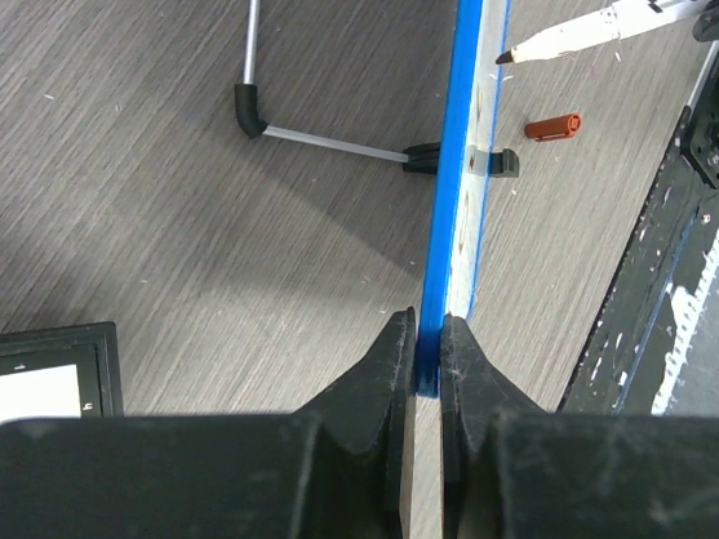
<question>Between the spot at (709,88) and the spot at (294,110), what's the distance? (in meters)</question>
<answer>0.41</answer>
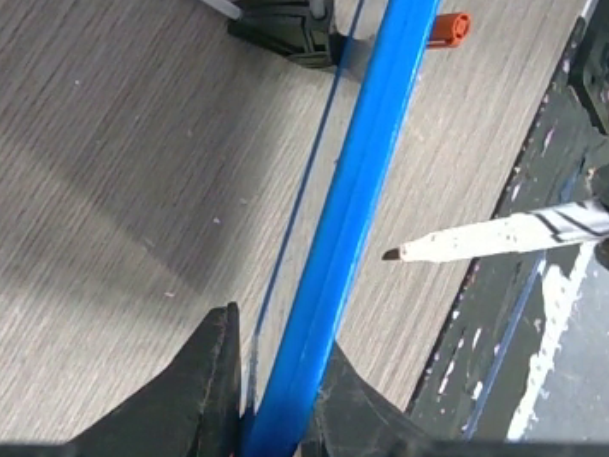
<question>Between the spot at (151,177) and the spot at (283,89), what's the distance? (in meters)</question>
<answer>0.07</answer>
